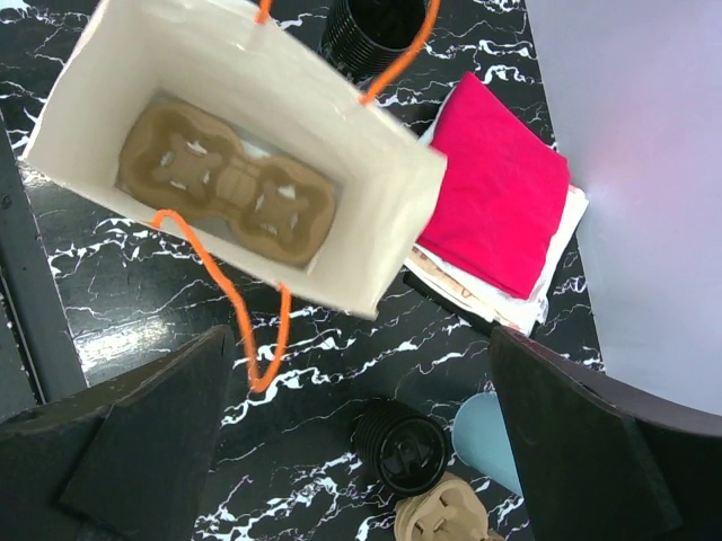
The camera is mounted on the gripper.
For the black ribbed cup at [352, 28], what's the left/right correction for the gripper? 9 mm left to line up with the black ribbed cup at [352, 28].
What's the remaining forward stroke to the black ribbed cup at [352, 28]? Approx. 359 mm.
